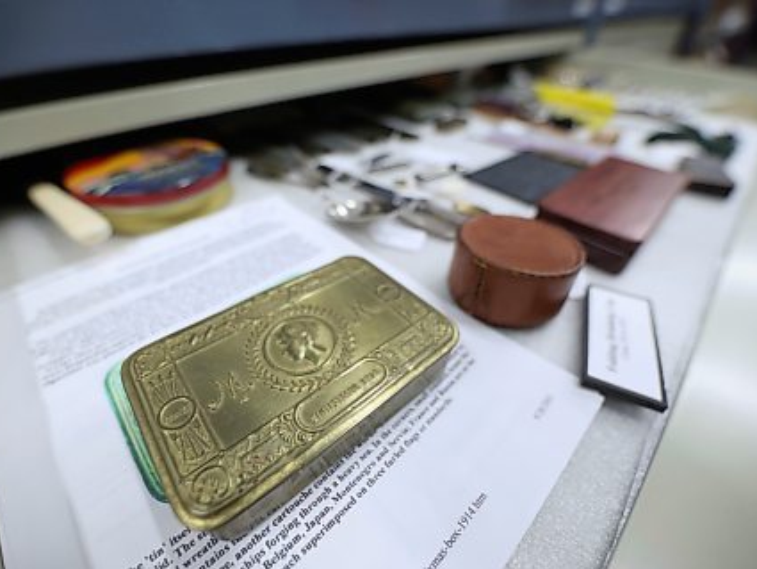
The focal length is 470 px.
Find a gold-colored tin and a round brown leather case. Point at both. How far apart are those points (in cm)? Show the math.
Gold-colored tin: at (278, 389), depth ≈ 17.4 cm
Round brown leather case: at (513, 270), depth ≈ 20.7 cm
Offset in the image plane ≈ 10.8 cm
Depth offset = 20.7 − 17.4 = 3.3 cm
Straight-line distance = √(offset in the image plane² + depth offset²) = √(10.8² + 3.3²) = 11.3 cm
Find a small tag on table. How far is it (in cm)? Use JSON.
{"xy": [622, 348], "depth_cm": 21.8}
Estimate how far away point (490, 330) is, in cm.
22.9
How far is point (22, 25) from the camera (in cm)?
23.9
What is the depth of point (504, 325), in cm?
22.8
